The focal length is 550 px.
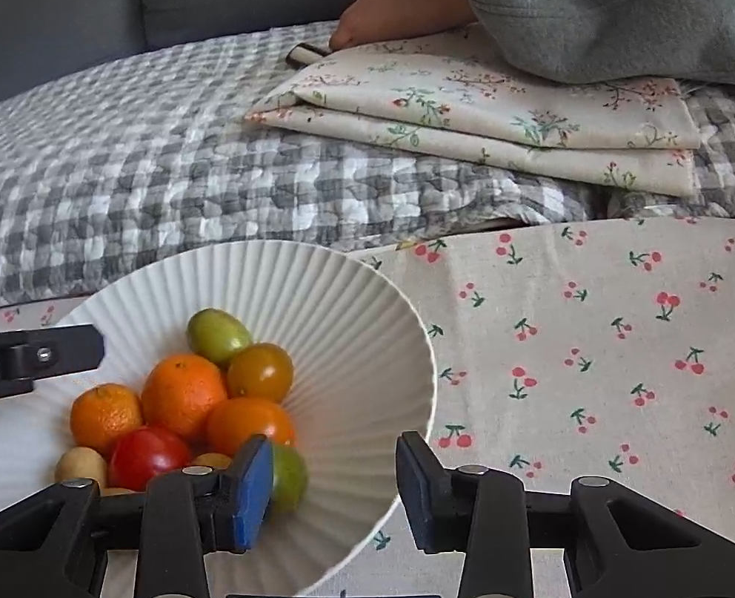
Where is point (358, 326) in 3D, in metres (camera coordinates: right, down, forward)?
(-0.004, 0.012, 0.247)

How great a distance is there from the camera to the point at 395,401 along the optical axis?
209 mm

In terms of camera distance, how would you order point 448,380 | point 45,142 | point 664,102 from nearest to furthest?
point 448,380
point 664,102
point 45,142

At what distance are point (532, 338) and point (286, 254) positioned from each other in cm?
13.2

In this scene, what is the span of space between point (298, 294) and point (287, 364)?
0.147ft

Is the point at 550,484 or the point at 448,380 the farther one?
the point at 448,380

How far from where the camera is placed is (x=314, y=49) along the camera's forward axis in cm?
52.4

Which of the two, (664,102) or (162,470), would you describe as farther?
(664,102)

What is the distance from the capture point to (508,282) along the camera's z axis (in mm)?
281

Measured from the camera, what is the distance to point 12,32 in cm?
73.1

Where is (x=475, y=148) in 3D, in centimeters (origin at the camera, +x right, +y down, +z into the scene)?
(6.7, -9.2, 32.7)

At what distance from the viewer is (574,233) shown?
285 millimetres

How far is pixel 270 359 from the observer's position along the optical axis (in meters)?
0.237

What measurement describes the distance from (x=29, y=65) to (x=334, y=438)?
35.15 inches

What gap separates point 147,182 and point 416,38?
0.927ft

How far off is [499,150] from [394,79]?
10.3 centimetres

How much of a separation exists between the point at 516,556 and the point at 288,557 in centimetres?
12.1

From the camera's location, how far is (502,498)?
8.5cm

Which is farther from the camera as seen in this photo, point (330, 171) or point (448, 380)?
point (330, 171)

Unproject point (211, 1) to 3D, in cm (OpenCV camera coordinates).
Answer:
(-22.0, -43.4, 69.7)

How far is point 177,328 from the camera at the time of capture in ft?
0.918

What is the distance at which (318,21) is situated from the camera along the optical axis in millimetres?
701

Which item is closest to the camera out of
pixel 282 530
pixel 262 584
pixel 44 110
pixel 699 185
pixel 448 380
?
pixel 262 584
